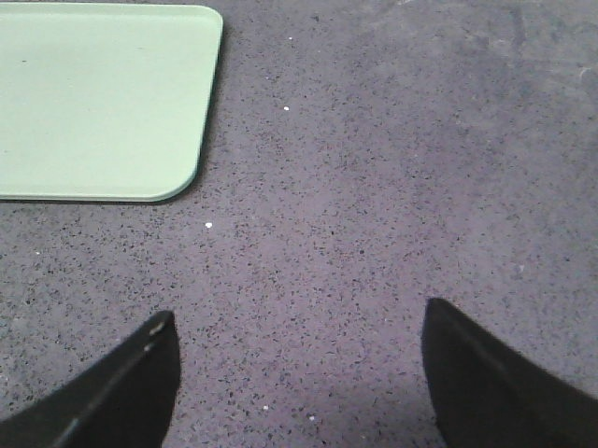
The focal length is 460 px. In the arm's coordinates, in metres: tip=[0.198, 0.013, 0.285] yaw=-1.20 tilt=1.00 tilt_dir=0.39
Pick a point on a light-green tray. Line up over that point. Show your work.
Light-green tray: pixel (106, 81)
Spot straight below the gripper: below the image
Gap right in the image ≈ -0.193 m
Gap up in the image ≈ 0.326 m
Image right, in the arm's axes = (cos(yaw), sin(yaw)) = (cos(-1.20), sin(-1.20)) = (0.362, -0.932)
Image up, in the arm's axes = (-sin(yaw), cos(yaw)) = (0.932, 0.362)
Move = gap right × image right + gap up × image up = -0.193 × (0.362, -0.932) + 0.326 × (0.932, 0.362) = (0.234, 0.298) m
Target = tip + move = (0.198, 0.013) + (0.234, 0.298) = (0.432, 0.311) m
Distance to move = √(0.234² + 0.298²) = 0.379 m
Lined up before the move (within 0.02 m)? 0.379 ≥ 0.02, so no
